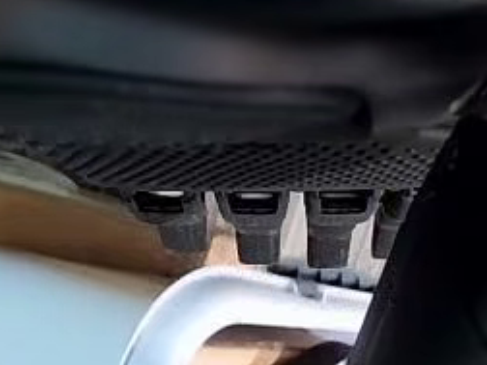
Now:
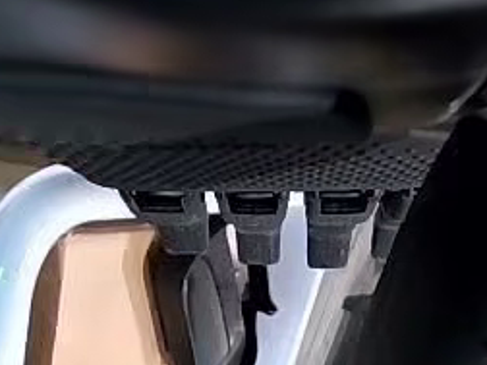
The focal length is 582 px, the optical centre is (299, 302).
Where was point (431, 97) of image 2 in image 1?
on the gripper
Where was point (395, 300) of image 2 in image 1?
on the gripper
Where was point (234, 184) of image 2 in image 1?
on the gripper
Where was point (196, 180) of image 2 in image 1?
on the gripper
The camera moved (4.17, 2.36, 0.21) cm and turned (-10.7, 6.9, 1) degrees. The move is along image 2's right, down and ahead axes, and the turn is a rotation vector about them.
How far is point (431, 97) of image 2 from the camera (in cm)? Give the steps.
Match in image 1: it moves with the camera, so can't triangulate
Depth by eye ≈ 5.5 cm
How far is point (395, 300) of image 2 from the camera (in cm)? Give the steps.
Match in image 1: it moves with the camera, so can't triangulate
Depth by eye ≈ 6.4 cm
